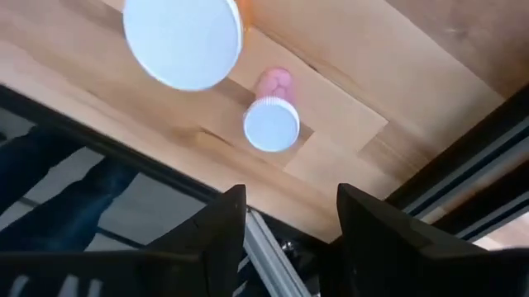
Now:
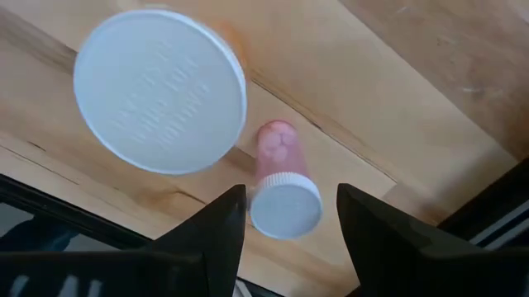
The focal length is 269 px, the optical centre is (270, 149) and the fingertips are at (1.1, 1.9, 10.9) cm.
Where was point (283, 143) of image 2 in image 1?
[280, 85]
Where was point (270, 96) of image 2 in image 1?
[273, 43]
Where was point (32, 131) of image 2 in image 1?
[89, 80]
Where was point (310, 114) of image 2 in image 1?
[308, 57]
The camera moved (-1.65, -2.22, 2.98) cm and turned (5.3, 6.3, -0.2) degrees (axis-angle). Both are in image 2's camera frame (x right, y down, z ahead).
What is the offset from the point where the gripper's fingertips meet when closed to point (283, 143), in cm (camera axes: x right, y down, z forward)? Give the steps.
In image 1: (280, 85)
Lens distortion: small
With the camera's turn undone = (280, 85) rotated by (-5.3, -6.3, 0.2) degrees = (251, 111)
Disparity in x = 251 - 283 = -32 px
Pixels from centre = 251 - 270 = -19 px
Depth = (focal length × move right - pixels from centre × move ahead) / disparity = (269 × (-1.65) - (-19) × 2.98) / (-32) = (-443.85 - (-56.62)) / (-32) = -387.23 / (-32) = 12.1 cm
Right of the camera = (x - centre x) × depth / focal length = (283 - 270) × 12.1 / 269 = 0.6 cm
Down from the camera = (y - centre y) × depth / focal length = (143 - 149) × 12.1 / 269 = -0.3 cm
From the fingertips = (right, down, depth) - fingertips = (0.6, -0.3, 12.1) - (1.1, 1.9, 10.9) = (-0.5, -2.2, 1.2) cm
Is that point where the fingertips would close? no
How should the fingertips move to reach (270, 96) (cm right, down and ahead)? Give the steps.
In image 1: (273, 43)
Lens distortion: small
With the camera's turn undone = (273, 43) rotated by (-5.3, -6.3, 0.2) degrees = (244, 70)
Disparity in x = 244 - 270 = -26 px
Pixels from centre = 244 - 270 = -26 px
Depth = (focal length × move right - pixels from centre × move ahead) / disparity = (269 × (-1.65) - (-26) × 2.98) / (-26) = (-443.85 - (-77.48)) / (-26) = -366.37 / (-26) = 14.1 cm
Right of the camera = (x - centre x) × depth / focal length = (270 - 270) × 14.1 / 269 = 0.0 cm
Down from the camera = (y - centre y) × depth / focal length = (96 - 149) × 14.1 / 269 = -2.8 cm
From the fingertips = (right, down, depth) - fingertips = (0.0, -2.8, 14.1) - (1.1, 1.9, 10.9) = (-1.1, -4.7, 3.2) cm
Is that point where the fingertips would close? no
